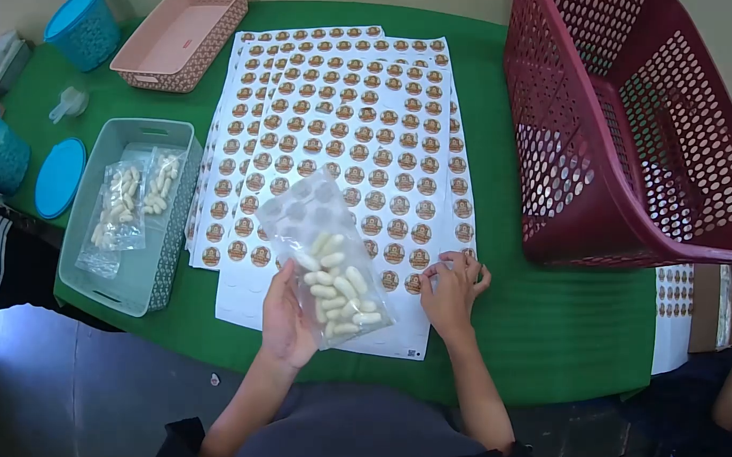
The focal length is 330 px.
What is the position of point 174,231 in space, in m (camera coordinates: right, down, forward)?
(-0.296, 0.010, 0.448)

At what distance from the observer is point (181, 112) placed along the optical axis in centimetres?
54.1

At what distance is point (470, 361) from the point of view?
366mm

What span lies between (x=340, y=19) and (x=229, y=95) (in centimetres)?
29.9

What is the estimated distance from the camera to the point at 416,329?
1.486 ft

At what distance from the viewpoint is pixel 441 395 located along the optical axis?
0.408m

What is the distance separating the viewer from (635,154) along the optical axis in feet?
1.700

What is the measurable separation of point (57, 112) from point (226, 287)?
631 millimetres

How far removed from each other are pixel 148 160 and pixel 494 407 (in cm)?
67.1

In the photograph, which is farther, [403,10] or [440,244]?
[403,10]

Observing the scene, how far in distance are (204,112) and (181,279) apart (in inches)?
12.38

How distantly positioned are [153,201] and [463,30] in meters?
0.704

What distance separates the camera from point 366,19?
2.001 ft

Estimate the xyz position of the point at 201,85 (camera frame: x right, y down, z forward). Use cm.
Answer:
(-33.1, -28.6, 55.7)

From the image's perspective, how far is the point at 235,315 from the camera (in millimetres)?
458

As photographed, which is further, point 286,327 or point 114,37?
point 114,37

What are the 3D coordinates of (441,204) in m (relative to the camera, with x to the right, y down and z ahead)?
(0.118, -0.037, 0.505)

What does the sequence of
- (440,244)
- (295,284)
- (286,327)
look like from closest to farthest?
1. (286,327)
2. (295,284)
3. (440,244)

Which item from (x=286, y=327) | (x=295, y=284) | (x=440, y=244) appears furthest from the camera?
(x=440, y=244)

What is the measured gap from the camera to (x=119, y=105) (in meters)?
0.559

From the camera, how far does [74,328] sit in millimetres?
1033

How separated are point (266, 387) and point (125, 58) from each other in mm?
731
